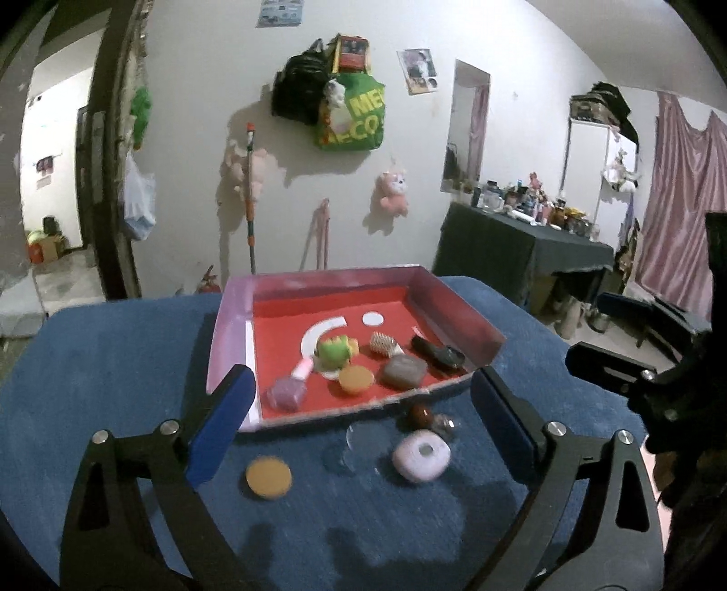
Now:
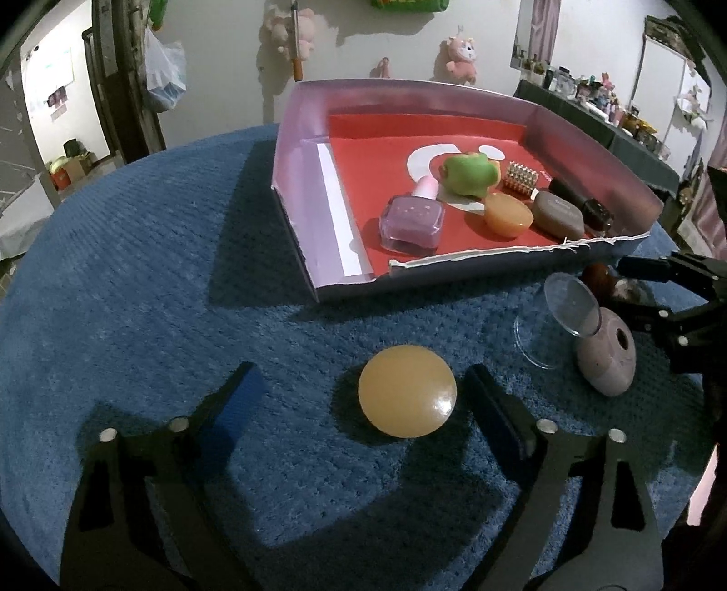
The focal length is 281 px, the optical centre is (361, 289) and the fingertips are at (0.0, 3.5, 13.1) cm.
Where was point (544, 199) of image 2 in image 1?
[391, 361]
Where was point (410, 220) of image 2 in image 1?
[283, 393]
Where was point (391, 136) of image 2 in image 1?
[298, 314]
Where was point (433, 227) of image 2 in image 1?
[294, 398]
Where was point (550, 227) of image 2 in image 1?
[392, 382]
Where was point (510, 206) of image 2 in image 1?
[356, 375]
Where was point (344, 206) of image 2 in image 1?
[255, 374]
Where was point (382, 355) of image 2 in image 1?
[257, 462]
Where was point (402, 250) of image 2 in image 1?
[280, 408]
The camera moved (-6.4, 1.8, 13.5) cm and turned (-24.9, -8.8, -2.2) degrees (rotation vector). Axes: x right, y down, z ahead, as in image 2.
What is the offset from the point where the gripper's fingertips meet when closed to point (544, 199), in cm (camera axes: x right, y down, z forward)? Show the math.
In image 1: (391, 361)
Lens distortion: too large to triangulate
Depth by eye ≈ 18.5 cm
Right of the camera ≈ 15.0 cm
Down from the camera ≈ -7.4 cm
From the fingertips = (right, down, depth) − fingertips = (15.0, -7.4, 18.5) − (0.0, 3.5, 13.1) = (15.0, -10.9, 5.4) cm
Would closing now pinch that exact spot? no
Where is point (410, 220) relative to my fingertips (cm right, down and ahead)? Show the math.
In image 1: (283, 393)
Lens distortion: too large to triangulate
Depth by eye ≈ 14.8 cm
Right of the camera ≈ 2.7 cm
Down from the camera ≈ -3.8 cm
From the fingertips = (right, down, depth) − fingertips = (2.7, -3.8, 14.8) − (0.0, 3.5, 13.1) = (2.7, -7.3, 1.7) cm
Would closing now pinch that exact spot? no
